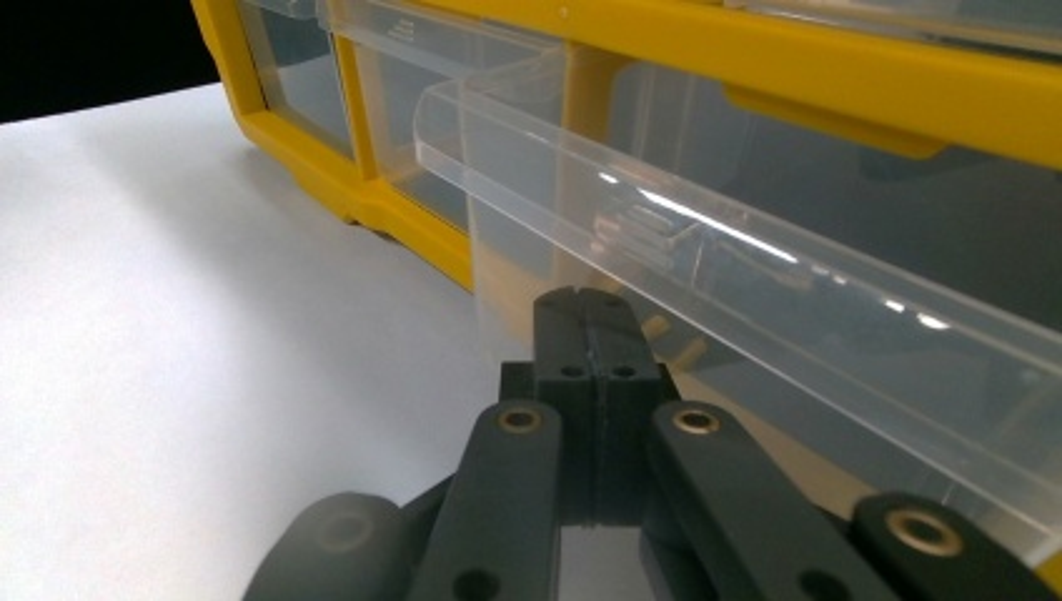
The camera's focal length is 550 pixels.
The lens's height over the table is 141 millimetres.
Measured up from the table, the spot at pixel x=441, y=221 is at 24 millimetres.
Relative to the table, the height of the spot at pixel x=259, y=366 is 0 millimetres.
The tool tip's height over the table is 65 millimetres.
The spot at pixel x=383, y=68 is 77 millimetres above the table.
